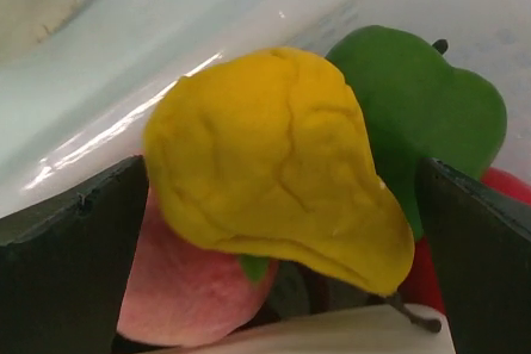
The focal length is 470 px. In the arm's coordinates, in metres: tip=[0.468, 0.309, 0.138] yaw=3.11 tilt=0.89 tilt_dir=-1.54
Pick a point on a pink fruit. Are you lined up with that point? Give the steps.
Pink fruit: at (196, 289)
Spot straight below the gripper: (278, 162)
Error right in the image ≈ -0.027 m
Error up in the image ≈ -0.042 m
Image right, in the arm's axes = (cos(yaw), sin(yaw)) = (cos(3.11), sin(3.11)) = (-1.000, 0.032)
Image up, in the arm's axes = (-sin(yaw), cos(yaw)) = (-0.032, -1.000)
Move = error right * image right + error up * image up = -0.027 * (-1.000, 0.032) + (-0.042) * (-0.032, -1.000) = (0.028, 0.041) m
Target = tip + move = (0.468, 0.309) + (0.028, 0.041) = (0.496, 0.350) m
Distance to move = sqrt(0.028^2 + 0.041^2) = 0.050 m
Lined up (within 0.02 m)? 0.050 >= 0.02, so no
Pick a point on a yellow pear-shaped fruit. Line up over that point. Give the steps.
Yellow pear-shaped fruit: at (273, 163)
Spot straight below the gripper: (278, 162)
Error right in the image ≈ 0.002 m
Error up in the image ≈ 0.003 m
Image right, in the arm's axes = (cos(yaw), sin(yaw)) = (cos(3.11), sin(3.11)) = (-1.000, 0.032)
Image up, in the arm's axes = (-sin(yaw), cos(yaw)) = (-0.032, -1.000)
Move = error right * image right + error up * image up = 0.002 * (-1.000, 0.032) + 0.003 * (-0.032, -1.000) = (-0.002, -0.003) m
Target = tip + move = (0.468, 0.309) + (-0.002, -0.003) = (0.466, 0.306) m
Distance to move = sqrt((-0.002)^2 + (-0.003)^2) = 0.004 m
Lined up before moving (within 0.02 m)? 0.004 < 0.02, so yes
